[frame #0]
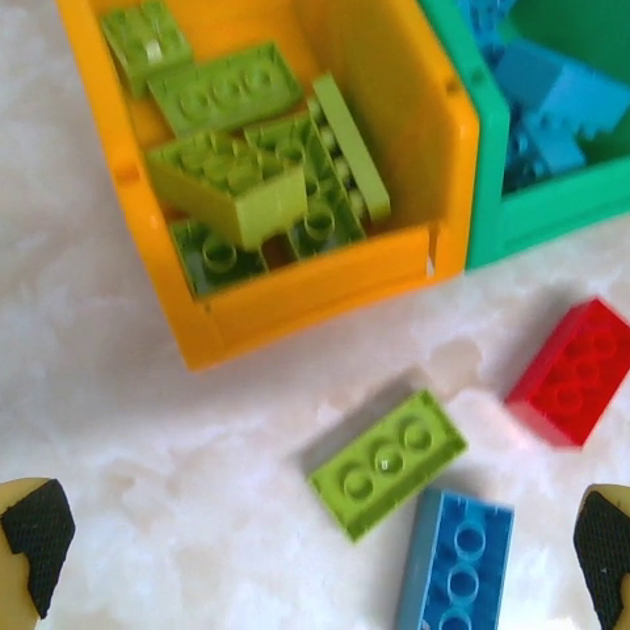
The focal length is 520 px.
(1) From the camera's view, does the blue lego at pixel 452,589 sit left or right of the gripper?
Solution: Right
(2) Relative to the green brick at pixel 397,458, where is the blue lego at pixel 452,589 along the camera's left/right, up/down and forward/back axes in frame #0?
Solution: Right by 1.9 centimetres; down by 4.6 centimetres; back by 1.9 centimetres
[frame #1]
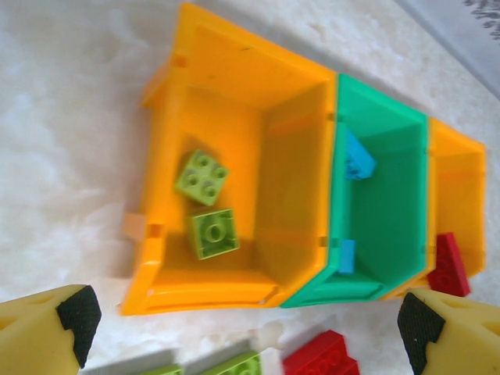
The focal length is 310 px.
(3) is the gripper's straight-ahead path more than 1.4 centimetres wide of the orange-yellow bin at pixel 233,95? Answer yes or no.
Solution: Yes
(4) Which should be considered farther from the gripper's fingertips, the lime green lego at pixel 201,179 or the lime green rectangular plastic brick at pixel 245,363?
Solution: The lime green rectangular plastic brick
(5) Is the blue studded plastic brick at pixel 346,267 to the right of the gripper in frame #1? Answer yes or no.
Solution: Yes
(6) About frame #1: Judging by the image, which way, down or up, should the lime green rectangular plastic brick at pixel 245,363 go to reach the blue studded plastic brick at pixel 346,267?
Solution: Up
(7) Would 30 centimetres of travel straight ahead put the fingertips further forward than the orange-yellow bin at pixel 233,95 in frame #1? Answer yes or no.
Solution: Yes
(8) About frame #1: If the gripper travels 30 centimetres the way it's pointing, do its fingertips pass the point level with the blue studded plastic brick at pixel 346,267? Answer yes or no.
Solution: Yes
